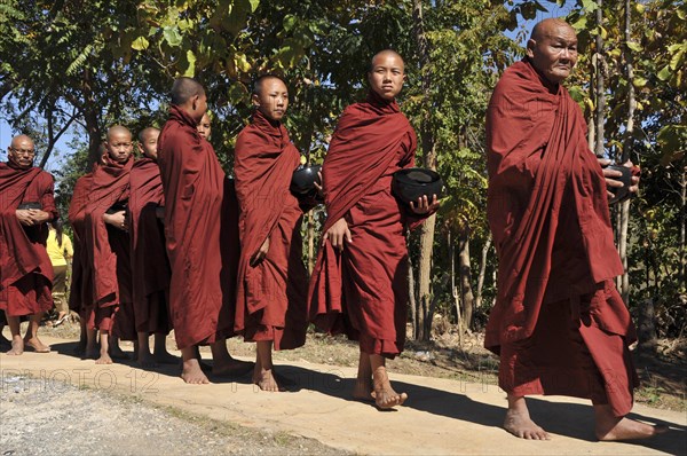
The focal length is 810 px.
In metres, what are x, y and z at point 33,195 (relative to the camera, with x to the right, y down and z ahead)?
(-2.79, -0.29, 7.26)

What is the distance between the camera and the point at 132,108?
1268 cm

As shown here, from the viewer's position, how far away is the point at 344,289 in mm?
4598

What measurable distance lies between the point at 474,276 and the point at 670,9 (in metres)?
5.40

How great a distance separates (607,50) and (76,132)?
43.2ft

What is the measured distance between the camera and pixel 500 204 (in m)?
3.96

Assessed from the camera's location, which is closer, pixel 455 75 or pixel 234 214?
pixel 234 214

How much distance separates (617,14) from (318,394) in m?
4.10

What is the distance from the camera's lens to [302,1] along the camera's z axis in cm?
794

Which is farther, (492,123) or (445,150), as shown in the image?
(445,150)

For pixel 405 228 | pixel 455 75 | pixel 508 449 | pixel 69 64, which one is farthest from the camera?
pixel 69 64

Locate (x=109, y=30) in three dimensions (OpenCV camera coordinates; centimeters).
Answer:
(-211, -178, 726)

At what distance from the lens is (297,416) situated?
426 cm

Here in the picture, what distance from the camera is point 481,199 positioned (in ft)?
27.1

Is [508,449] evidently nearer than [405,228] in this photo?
Yes

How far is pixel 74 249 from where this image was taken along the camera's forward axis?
23.3ft

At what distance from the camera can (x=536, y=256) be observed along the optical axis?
383 cm

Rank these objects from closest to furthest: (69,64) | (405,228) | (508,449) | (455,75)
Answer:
(508,449), (405,228), (455,75), (69,64)

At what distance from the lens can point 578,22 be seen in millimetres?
5703

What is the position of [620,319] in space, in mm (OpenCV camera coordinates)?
(1300, 428, 3793)

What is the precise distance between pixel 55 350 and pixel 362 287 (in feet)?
13.5

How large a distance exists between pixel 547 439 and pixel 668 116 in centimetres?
533

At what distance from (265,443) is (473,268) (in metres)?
7.92
